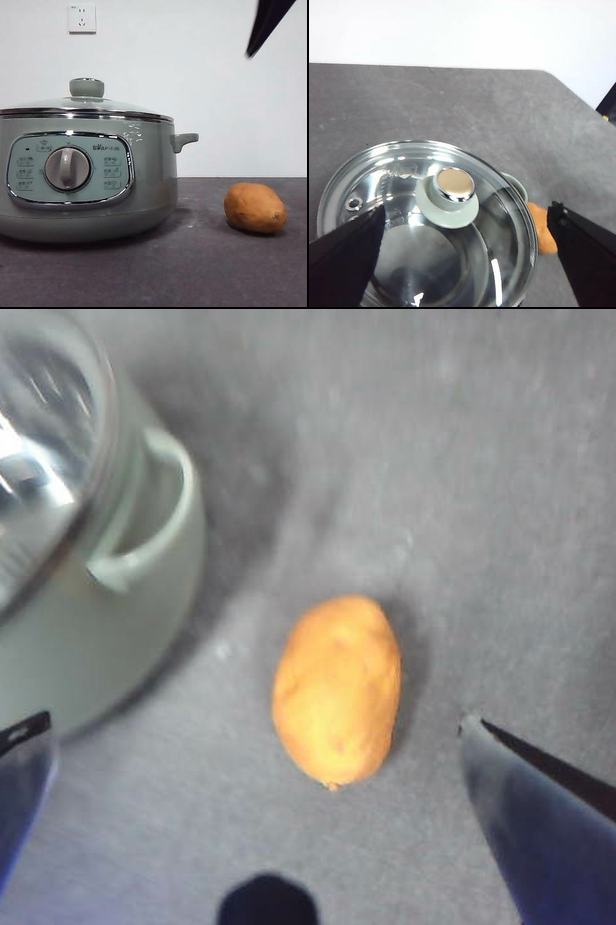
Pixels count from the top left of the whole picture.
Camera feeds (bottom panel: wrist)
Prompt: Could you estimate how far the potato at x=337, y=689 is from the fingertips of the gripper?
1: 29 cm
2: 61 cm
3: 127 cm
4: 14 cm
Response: 4

